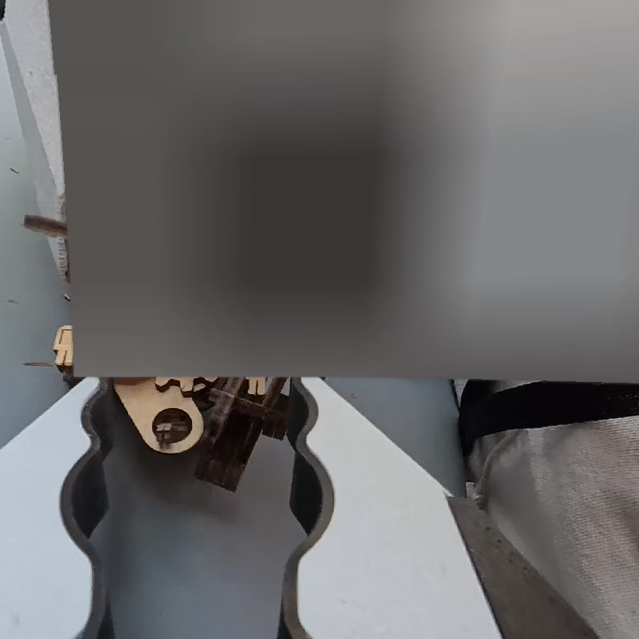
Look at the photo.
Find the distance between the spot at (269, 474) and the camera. That's 19.6 centimetres.
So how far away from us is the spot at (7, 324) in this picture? Its depth is about 16.7 centimetres.
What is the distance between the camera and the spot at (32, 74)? That's 14.8 centimetres.
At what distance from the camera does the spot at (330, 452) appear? Somewhere near 10.3 centimetres.
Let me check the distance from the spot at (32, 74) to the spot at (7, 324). Looks like 6.8 centimetres.
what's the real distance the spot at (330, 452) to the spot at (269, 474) About 10.0 centimetres, straight-line.
